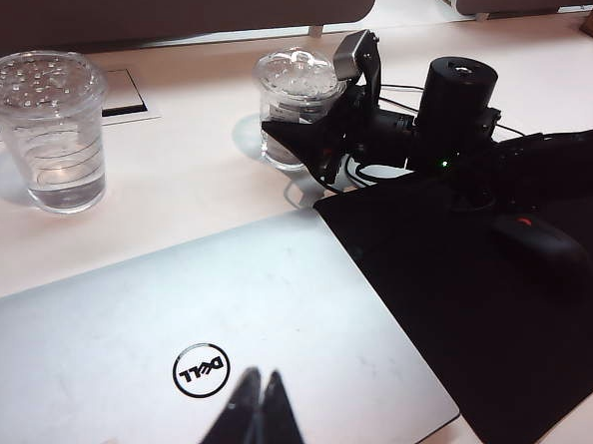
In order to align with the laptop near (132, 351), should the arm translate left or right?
The answer is left.
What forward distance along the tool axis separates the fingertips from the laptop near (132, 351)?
17.4 cm forward.
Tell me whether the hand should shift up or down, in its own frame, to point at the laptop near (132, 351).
Move down.
